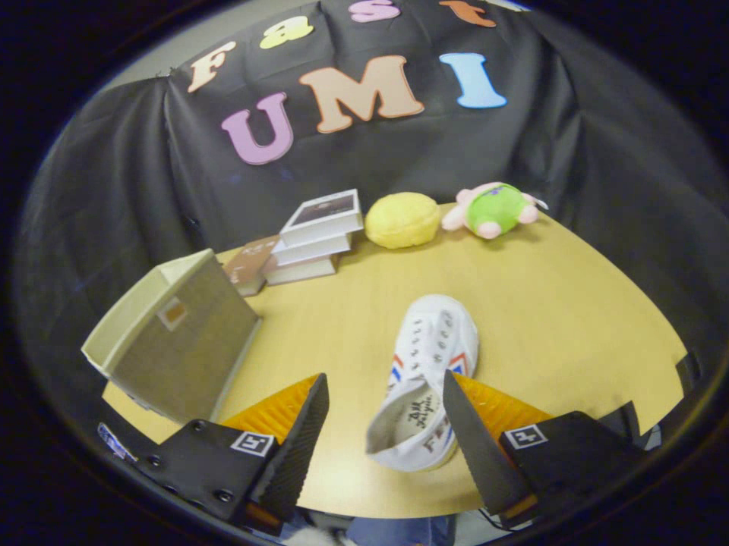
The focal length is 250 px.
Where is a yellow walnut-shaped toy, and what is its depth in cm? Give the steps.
Position in the image: (401, 222)
Edge pixels: (365, 225), (439, 214)
Size in pixels = √((439 - 365)² + (225 - 214)²) = 75 px
Actual size ≈ 16.5 cm
Distance from the camera = focal length · actual size / size in pixels = 250 · 16.5 / 75 = 55.0 cm
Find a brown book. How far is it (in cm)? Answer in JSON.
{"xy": [243, 268], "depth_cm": 57.9}
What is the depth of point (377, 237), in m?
0.536
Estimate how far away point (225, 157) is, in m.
0.779
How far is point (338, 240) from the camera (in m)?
0.507
